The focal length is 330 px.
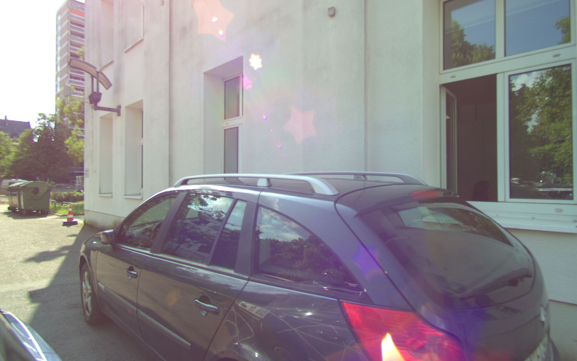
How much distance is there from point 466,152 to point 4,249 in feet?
31.6

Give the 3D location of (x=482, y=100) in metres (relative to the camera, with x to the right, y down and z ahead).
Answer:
(1.70, -0.69, 2.86)

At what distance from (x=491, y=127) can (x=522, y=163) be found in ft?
1.26

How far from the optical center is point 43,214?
13417 millimetres

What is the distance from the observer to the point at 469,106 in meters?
2.91

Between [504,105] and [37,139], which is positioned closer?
[504,105]

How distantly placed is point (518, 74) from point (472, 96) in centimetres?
37

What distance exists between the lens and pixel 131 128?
9.44m

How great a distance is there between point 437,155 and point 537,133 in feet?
2.51

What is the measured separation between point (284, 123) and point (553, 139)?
11.1 ft

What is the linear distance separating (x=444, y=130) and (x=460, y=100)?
0.93 feet

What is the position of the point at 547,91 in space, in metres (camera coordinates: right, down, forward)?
(2.02, -0.68, 2.54)

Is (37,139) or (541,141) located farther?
(37,139)

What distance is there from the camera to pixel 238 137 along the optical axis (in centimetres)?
529

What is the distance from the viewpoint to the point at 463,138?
2.86 m

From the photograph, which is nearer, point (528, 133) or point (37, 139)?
point (528, 133)

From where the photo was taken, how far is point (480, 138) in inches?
114

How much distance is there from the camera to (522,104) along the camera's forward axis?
2.64 metres

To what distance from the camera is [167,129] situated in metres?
8.17

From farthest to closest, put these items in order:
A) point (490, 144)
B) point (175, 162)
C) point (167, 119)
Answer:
1. point (167, 119)
2. point (175, 162)
3. point (490, 144)

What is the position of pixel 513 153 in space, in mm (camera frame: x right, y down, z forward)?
(1862, -214, 2699)

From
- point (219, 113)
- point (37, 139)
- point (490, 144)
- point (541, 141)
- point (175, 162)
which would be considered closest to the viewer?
point (541, 141)

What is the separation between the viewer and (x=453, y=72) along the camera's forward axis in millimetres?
2940
